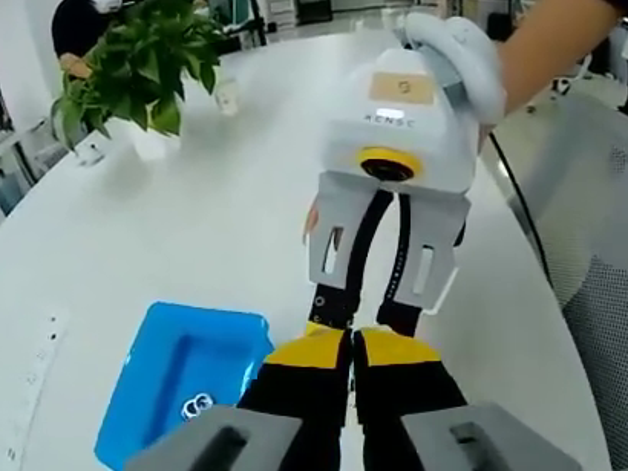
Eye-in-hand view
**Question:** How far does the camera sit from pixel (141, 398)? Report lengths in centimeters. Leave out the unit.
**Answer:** 23.3

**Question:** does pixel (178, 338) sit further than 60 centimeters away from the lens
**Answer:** no

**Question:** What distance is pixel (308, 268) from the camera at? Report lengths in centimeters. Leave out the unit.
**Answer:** 18.2

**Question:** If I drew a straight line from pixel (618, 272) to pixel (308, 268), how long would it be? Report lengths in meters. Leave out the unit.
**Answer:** 0.299

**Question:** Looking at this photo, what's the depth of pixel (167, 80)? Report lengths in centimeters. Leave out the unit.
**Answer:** 49.3

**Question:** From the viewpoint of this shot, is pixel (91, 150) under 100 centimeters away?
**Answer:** yes

